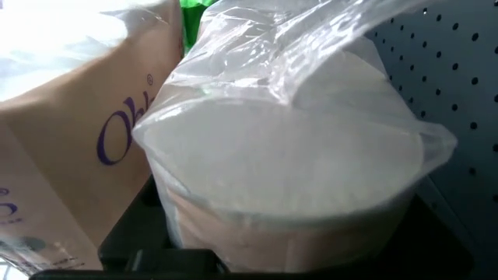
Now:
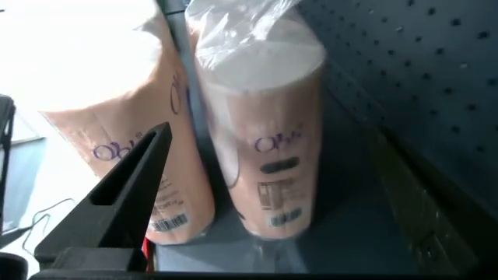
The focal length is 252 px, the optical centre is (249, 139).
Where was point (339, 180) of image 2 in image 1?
out of view
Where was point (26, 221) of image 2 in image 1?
out of view
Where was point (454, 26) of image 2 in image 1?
out of view
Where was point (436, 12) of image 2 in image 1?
out of view
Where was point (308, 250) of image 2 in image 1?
out of view
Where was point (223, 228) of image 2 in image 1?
out of view
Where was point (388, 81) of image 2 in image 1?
[487, 187]
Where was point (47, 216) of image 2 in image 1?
out of view
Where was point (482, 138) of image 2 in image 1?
out of view
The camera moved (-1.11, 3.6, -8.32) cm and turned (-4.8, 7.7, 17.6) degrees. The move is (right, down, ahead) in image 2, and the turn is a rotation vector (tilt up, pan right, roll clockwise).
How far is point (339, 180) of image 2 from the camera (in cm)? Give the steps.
Match in image 1: out of view, so can't triangulate
Estimated depth ≈ 28.6 cm
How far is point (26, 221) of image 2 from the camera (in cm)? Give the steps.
Match in image 1: out of view, so can't triangulate
Estimated depth ≈ 29.1 cm
